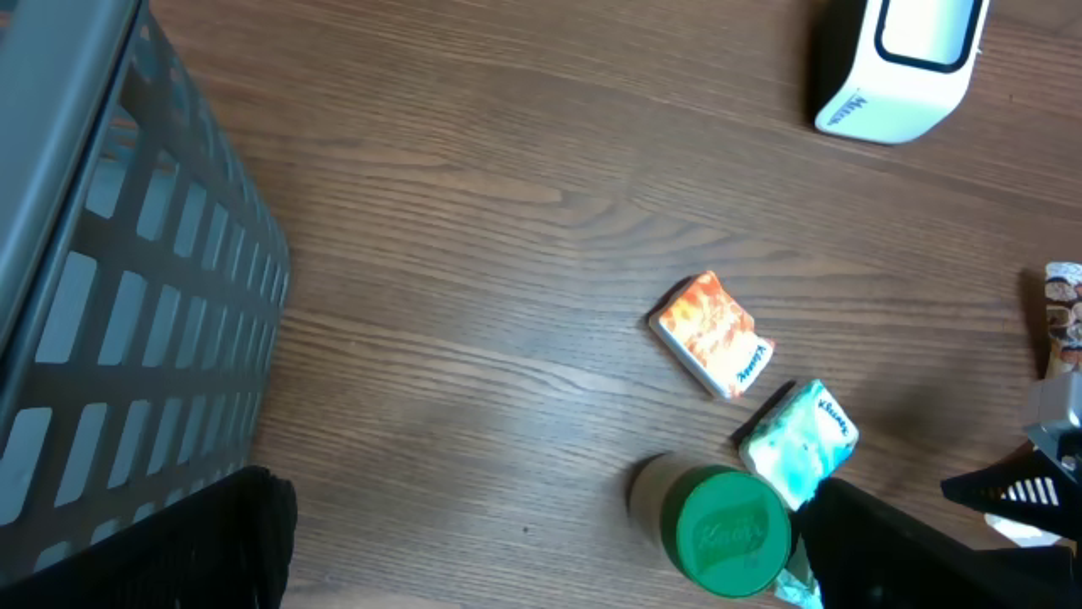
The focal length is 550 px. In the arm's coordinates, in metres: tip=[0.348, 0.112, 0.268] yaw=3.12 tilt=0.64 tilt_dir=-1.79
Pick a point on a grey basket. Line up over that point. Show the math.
Grey basket: pixel (144, 254)
Spot straight below the gripper: (479, 425)
Offset right in the picture: about -0.105 m
Offset up in the picture: about 0.057 m
Picture right, in the arm's axes = (cos(yaw), sin(yaw)) = (cos(3.12), sin(3.12)) = (-1.000, 0.022)
Picture up, in the arm's axes = (-sin(yaw), cos(yaw)) = (-0.022, -1.000)
Move = offset right * picture right + offset up * picture up = -0.105 * (-1.000, 0.022) + 0.057 * (-0.022, -1.000) = (0.104, -0.059) m
Goal = tip + move = (0.348, 0.112) + (0.104, -0.059) = (0.452, 0.053) m
Distance to move = sqrt(0.104^2 + (-0.059)^2) = 0.120 m
Lined up to begin with (within 0.02 m)? 0.120 >= 0.02, so no
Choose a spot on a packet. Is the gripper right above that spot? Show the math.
Packet: pixel (704, 327)
Spot straight below the gripper: (479, 425)
Offset right in the picture: about 0.145 m
Offset up in the picture: about 0.066 m
Picture right, in the arm's axes = (cos(yaw), sin(yaw)) = (cos(3.12), sin(3.12)) = (-1.000, 0.022)
Picture up, in the arm's axes = (-sin(yaw), cos(yaw)) = (-0.022, -1.000)
Move = offset right * picture right + offset up * picture up = 0.145 * (-1.000, 0.022) + 0.066 * (-0.022, -1.000) = (-0.146, -0.063) m
Goal = tip + move = (0.348, 0.112) + (-0.146, -0.063) = (0.202, 0.049) m
Distance to move = sqrt((-0.146)^2 + (-0.063)^2) = 0.159 m
Lined up (within 0.02 m)? 0.159 >= 0.02, so no
